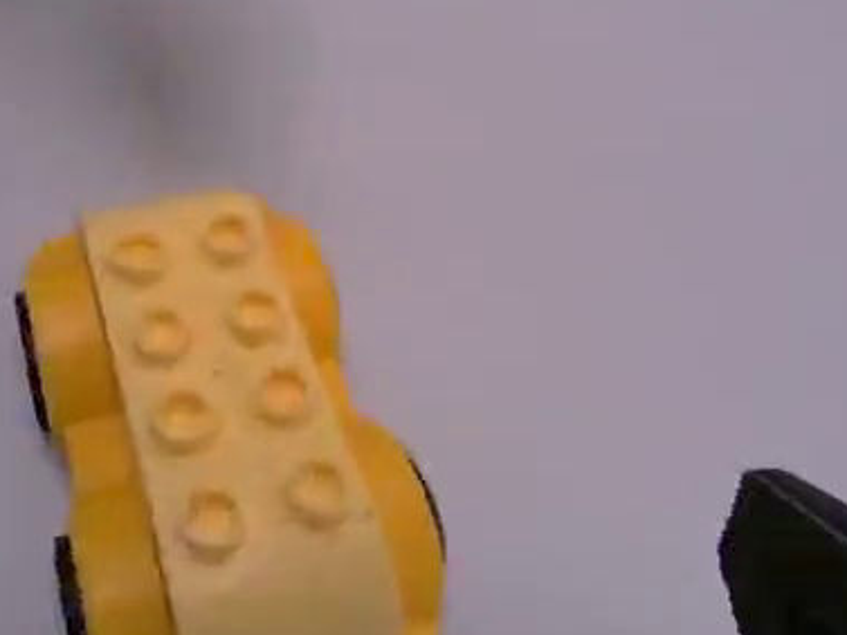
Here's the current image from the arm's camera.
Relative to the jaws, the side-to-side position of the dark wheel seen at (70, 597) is 37 mm to the left.
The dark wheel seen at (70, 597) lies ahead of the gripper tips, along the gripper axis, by 25 mm.
